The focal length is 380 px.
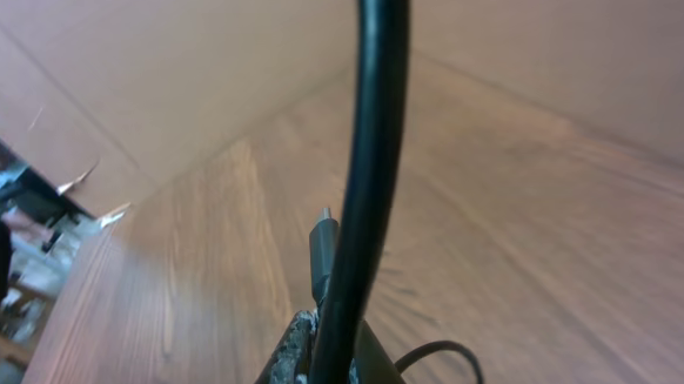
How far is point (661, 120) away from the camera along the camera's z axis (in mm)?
326

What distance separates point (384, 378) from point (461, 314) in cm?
28.7

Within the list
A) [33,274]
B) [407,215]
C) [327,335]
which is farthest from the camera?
[33,274]

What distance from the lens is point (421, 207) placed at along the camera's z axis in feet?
1.422

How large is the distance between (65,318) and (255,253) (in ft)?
1.231

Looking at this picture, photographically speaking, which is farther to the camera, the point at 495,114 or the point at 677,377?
the point at 495,114

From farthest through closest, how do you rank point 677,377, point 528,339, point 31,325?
point 31,325 > point 528,339 > point 677,377

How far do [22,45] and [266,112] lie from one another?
0.427 meters

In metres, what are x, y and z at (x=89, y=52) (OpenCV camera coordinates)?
(-0.448, -0.248, 0.672)

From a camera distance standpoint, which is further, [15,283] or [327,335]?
[15,283]

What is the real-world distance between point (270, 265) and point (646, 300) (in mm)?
373

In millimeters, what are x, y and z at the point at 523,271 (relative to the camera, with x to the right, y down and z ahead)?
(156, 69, 325)

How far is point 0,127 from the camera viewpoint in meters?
0.684

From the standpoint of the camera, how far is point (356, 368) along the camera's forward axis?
6.7 centimetres

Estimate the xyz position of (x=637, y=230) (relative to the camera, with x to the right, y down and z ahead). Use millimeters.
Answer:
(240, 32, 306)

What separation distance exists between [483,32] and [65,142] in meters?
0.765

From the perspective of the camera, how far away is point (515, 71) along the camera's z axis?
1.581 feet

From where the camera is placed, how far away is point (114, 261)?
68.7 cm

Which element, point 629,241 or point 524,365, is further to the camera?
point 629,241

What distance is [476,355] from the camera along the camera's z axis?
0.294 metres

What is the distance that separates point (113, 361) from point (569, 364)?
516 mm

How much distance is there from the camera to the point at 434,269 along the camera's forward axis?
0.368 meters

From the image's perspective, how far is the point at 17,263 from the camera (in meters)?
2.363
